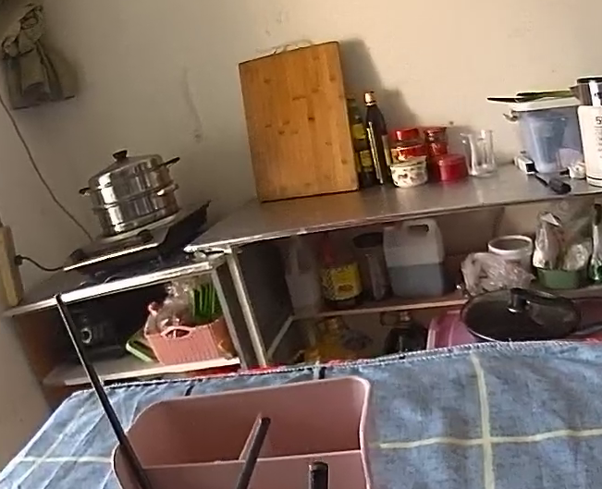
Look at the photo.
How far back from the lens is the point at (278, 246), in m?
Around 1.66 meters
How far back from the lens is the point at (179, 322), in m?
Around 1.46 meters
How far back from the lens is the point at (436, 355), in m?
Around 0.59 meters
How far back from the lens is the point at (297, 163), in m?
Around 1.66 meters
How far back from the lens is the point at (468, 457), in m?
Around 0.42 meters
